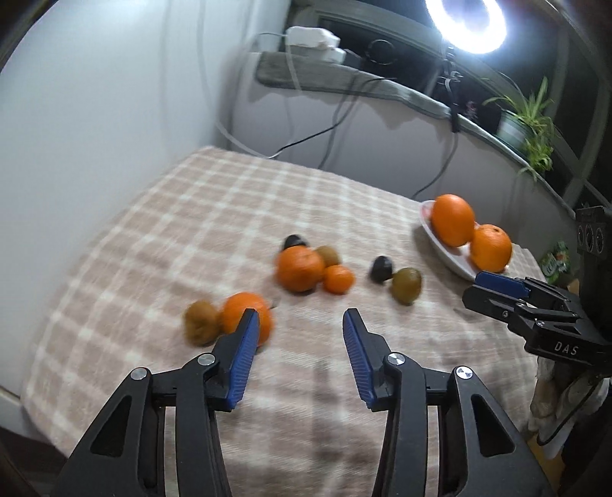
What's the depth of the surface at x=233, y=73 in this frame?
Roughly 386 millimetres.
From this vantage point, how far off is the surface at x=322, y=234?
Roughly 264 millimetres.
Checking: how far is the surface at x=436, y=334 from my camera right now?
Roughly 191 millimetres.
What depth does the camera see the surface at x=454, y=204 at?
Roughly 270 millimetres.
